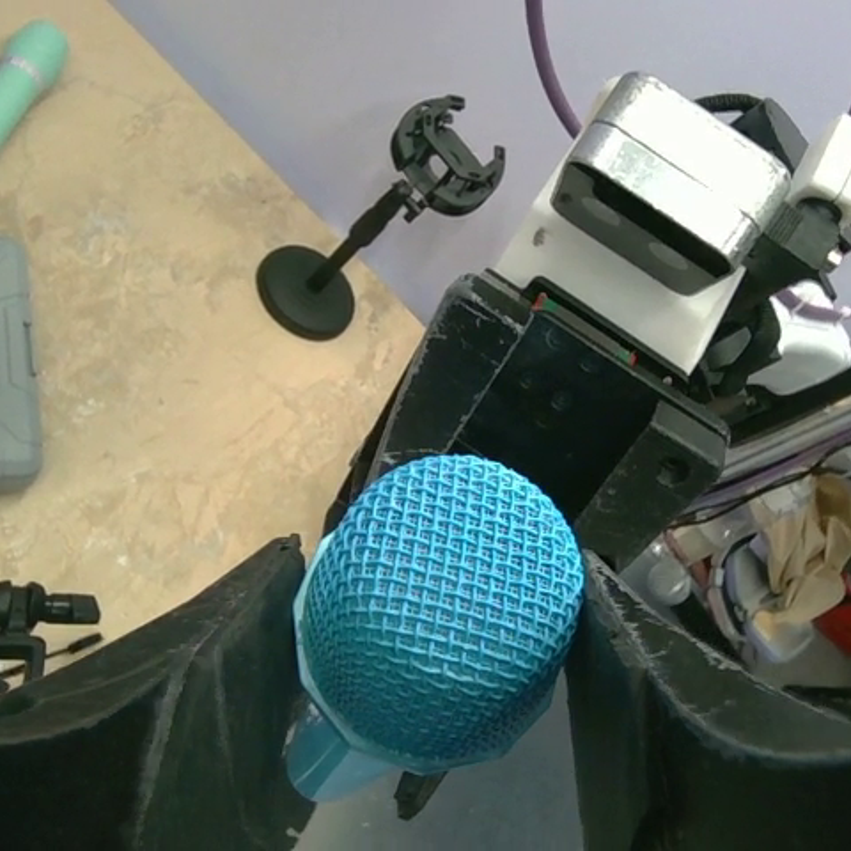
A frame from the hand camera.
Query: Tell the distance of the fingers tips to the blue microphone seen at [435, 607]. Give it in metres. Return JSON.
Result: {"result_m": 0.038}
